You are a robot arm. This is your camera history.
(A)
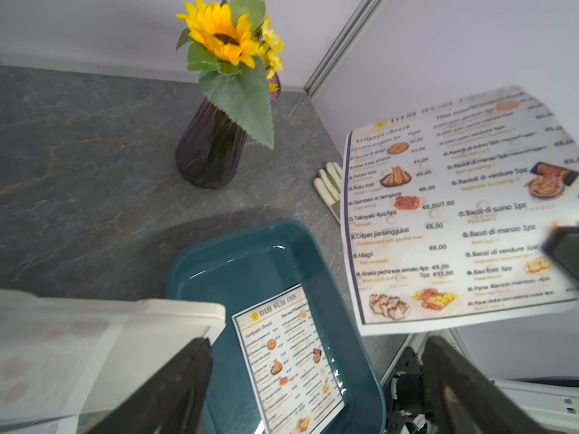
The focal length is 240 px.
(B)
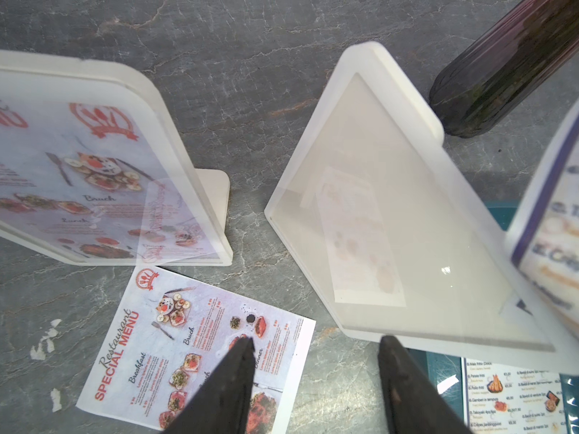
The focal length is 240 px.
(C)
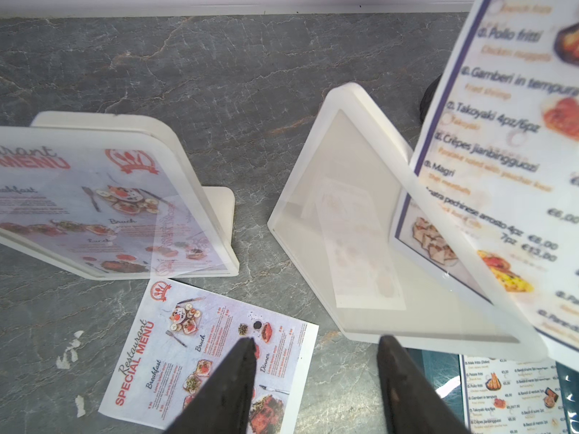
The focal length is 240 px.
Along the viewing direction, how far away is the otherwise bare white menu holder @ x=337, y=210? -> 7.3 in.
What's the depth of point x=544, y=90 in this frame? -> 3.4 in.
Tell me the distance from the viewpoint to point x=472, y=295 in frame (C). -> 4.8 in.
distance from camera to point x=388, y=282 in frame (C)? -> 6.9 in.
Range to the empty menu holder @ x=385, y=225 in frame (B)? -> 5.6 in.
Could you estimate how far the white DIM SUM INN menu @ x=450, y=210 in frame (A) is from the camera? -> 5.3 in.
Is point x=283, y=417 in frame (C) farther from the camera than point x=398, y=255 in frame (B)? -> Yes.
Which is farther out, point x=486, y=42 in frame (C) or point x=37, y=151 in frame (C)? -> Point x=37, y=151 in frame (C).
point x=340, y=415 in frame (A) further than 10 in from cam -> Yes.
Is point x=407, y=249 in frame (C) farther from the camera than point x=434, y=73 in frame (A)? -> No.
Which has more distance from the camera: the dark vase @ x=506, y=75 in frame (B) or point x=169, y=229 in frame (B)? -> The dark vase @ x=506, y=75 in frame (B).
